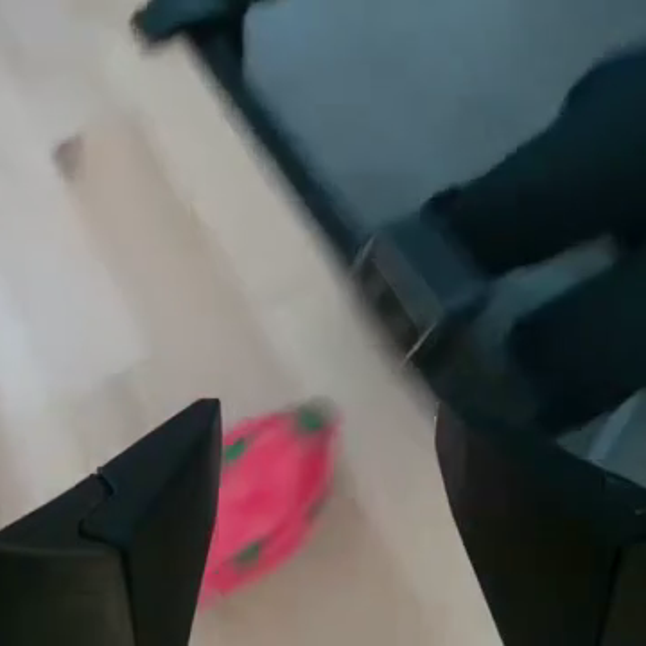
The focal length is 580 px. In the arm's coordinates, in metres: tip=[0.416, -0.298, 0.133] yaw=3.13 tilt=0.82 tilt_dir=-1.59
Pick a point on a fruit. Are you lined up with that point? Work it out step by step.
Fruit: at (268, 494)
Going straight down, the gripper lands at: (309, 511)
Gap right in the picture ≈ -0.013 m
Gap up in the picture ≈ 0.005 m
Picture right, in the arm's axes = (cos(yaw), sin(yaw)) = (cos(3.13), sin(3.13)) = (-1.000, 0.012)
Picture up, in the arm's axes = (-sin(yaw), cos(yaw)) = (-0.012, -1.000)
Move = gap right · picture right + gap up · picture up = -0.013 · (-1.000, 0.012) + 0.005 · (-0.012, -1.000) = (0.013, -0.005) m
New position = tip + move = (0.416, -0.298) + (0.013, -0.005) = (0.429, -0.303) m
Distance to move = √(0.013² + (-0.005)²) = 0.014 m
Lined up (within 0.02 m)? 0.014 < 0.02, so yes
